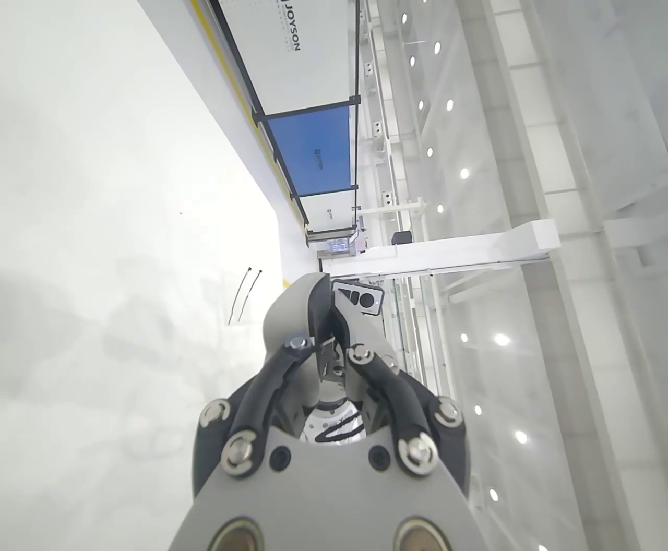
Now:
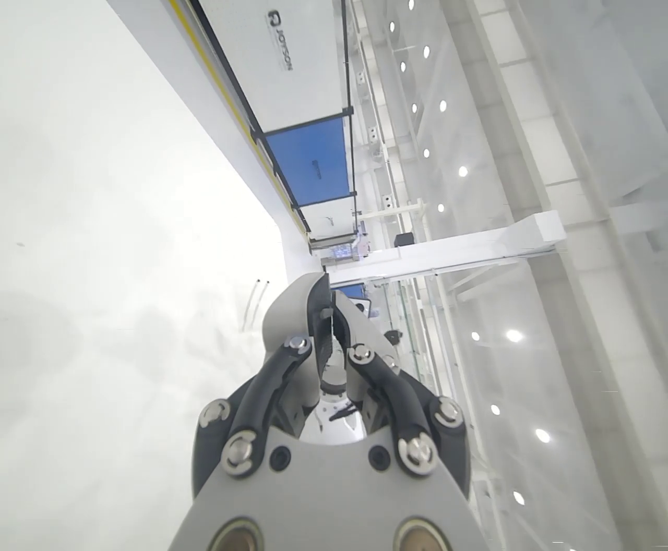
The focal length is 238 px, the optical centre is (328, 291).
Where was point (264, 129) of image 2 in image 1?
[266, 112]
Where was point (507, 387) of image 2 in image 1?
[490, 389]
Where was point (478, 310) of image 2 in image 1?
[469, 312]
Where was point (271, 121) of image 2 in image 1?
[274, 104]
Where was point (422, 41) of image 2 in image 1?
[434, 36]
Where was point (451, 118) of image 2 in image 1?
[457, 118]
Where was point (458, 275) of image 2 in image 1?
[453, 277]
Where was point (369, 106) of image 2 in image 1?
[376, 99]
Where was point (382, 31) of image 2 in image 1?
[394, 22]
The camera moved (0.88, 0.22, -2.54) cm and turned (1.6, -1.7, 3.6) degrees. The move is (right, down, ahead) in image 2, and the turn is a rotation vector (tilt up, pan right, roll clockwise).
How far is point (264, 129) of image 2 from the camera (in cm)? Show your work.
Match in image 1: (266, 112)
Lens distortion: small
With the camera's turn undone = (266, 112) rotated by (-1.6, 1.7, -3.6) degrees = (264, 127)
Disparity in y = 127 - 129 = -2 px, too small to triangulate
Depth: about 217.7 cm
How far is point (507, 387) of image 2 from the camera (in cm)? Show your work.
Match in image 1: (490, 389)
Lens distortion: small
With the camera's turn undone = (490, 389) rotated by (-1.6, 1.7, -3.6) degrees = (509, 388)
Disparity in x = 509 - 507 = 2 px, too small to triangulate
Depth: about 345.2 cm
